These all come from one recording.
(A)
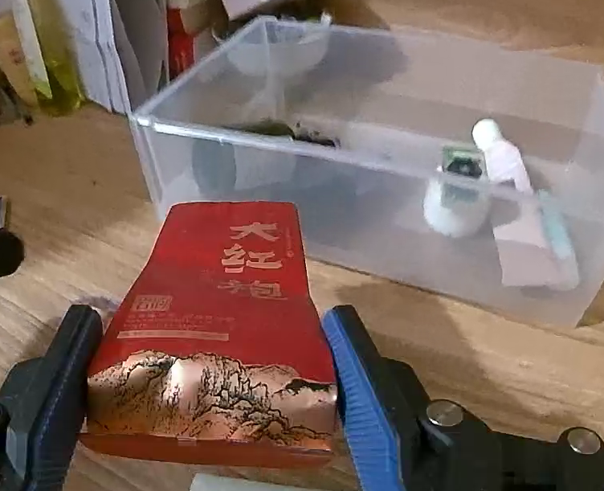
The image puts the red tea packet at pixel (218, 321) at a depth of 11.7 cm.
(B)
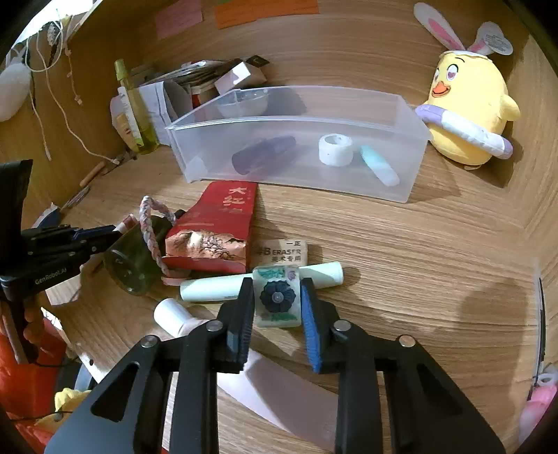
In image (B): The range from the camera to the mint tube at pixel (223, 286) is 12.7 cm.
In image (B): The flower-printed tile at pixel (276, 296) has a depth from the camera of 11.4 cm.
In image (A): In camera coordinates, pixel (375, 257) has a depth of 25.2 cm.
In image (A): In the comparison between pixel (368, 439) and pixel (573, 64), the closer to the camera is pixel (368, 439).
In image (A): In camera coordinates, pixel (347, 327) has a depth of 11.2 cm.
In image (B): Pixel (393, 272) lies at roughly 13.5 cm from the camera.
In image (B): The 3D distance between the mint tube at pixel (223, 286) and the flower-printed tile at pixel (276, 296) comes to 3.5 cm.
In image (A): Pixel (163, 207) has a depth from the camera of 29.1 cm.
